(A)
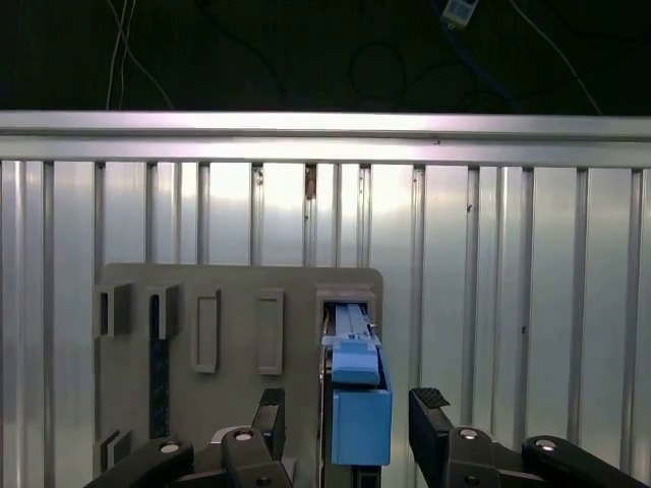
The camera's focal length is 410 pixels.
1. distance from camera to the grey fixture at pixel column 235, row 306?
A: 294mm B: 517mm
A
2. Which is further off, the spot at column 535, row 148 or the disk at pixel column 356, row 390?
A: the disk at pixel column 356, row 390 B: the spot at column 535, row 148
B
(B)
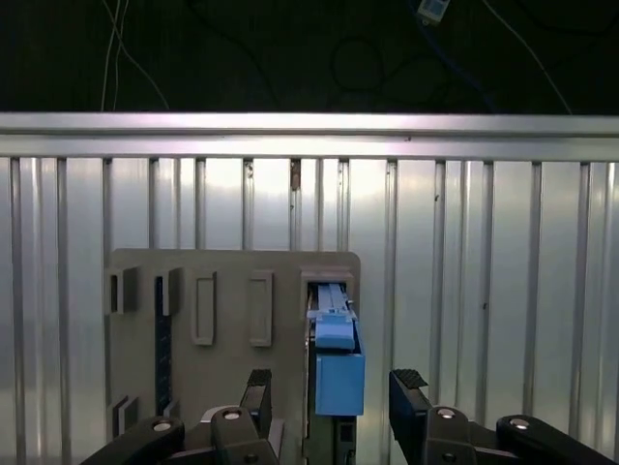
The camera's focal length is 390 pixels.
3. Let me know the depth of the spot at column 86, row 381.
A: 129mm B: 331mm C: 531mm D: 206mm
B
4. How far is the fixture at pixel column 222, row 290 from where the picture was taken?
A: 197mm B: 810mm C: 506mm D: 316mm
D
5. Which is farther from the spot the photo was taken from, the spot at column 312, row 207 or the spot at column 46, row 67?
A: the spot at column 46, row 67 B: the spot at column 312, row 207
A
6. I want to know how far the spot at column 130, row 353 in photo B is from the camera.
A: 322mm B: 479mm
A
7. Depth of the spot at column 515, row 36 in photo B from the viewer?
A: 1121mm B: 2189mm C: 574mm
A
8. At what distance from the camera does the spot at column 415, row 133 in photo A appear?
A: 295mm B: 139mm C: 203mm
A
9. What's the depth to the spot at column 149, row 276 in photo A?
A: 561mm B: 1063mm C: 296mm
C
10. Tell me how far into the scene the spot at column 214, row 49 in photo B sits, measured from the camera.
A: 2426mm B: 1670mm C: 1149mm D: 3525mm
C
